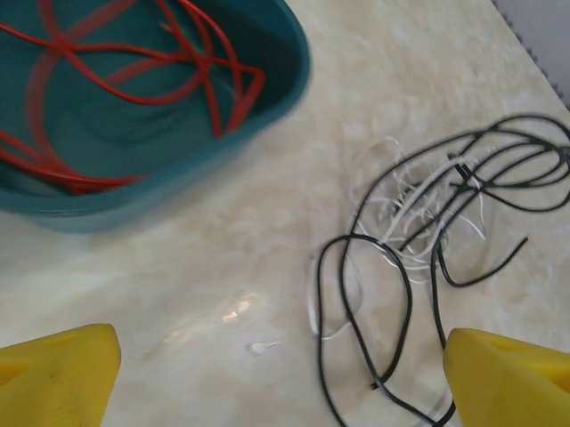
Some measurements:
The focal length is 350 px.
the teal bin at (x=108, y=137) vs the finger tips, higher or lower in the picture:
higher
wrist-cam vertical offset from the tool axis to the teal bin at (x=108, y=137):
up 1 in
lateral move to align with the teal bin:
left 4 in
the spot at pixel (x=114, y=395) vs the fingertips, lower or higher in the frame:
lower
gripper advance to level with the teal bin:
4 in
